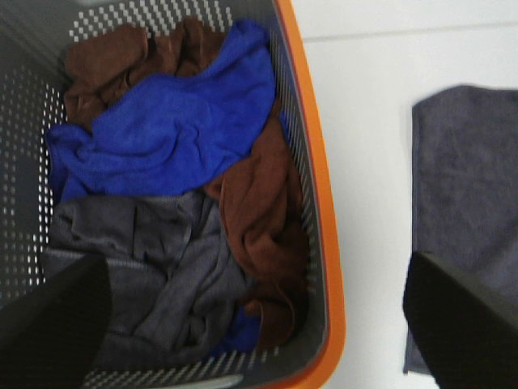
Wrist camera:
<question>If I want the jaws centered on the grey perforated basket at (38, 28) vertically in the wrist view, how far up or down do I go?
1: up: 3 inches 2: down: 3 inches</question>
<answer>1</answer>
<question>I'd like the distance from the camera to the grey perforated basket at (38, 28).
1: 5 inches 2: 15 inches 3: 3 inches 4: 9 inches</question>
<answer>2</answer>
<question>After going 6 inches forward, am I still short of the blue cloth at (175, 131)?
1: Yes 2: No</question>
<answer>1</answer>
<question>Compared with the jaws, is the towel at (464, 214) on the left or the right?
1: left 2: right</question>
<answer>2</answer>
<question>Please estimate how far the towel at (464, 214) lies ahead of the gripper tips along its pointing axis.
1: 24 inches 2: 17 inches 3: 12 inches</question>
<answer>3</answer>
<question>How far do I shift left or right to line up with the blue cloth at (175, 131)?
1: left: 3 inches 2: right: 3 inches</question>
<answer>1</answer>
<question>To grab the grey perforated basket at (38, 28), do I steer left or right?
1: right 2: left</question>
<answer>2</answer>
